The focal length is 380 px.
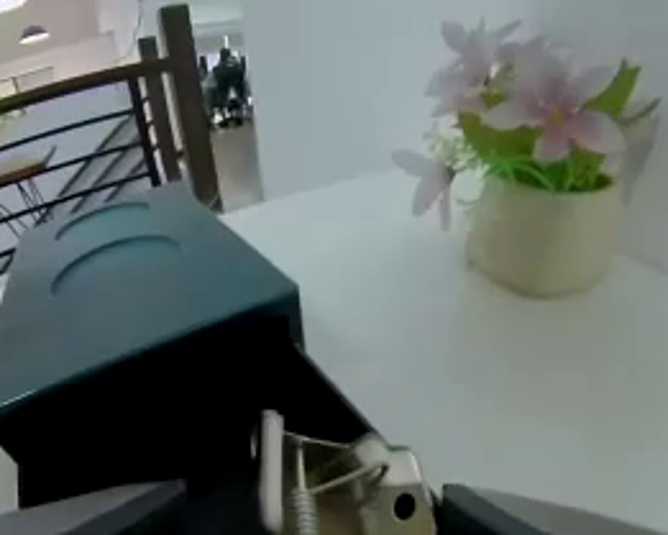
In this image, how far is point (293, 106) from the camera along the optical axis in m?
0.813

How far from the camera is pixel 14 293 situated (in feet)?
0.613

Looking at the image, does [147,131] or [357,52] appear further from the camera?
[147,131]

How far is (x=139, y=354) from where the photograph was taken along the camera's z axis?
0.462 feet

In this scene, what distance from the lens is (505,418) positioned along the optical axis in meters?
0.184

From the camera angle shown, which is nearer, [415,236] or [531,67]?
[531,67]

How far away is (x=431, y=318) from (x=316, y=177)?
2.037ft

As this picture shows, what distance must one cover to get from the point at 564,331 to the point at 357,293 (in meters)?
0.150

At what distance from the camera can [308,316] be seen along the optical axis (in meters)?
0.274

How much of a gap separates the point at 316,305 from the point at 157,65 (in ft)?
6.761

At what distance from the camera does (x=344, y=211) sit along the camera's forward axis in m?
0.439

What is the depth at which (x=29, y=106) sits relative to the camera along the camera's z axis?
1.492 m

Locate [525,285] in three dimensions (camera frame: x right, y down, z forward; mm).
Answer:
(146, 12, 278)

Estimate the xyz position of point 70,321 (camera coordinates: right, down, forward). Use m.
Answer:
(-0.126, 0.024, 0.159)

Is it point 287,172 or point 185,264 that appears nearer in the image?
point 185,264

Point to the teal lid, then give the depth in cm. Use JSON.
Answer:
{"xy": [131, 321], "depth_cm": 15.8}

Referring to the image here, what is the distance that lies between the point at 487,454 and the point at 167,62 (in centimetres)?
221.5

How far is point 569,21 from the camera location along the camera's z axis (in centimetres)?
29.9
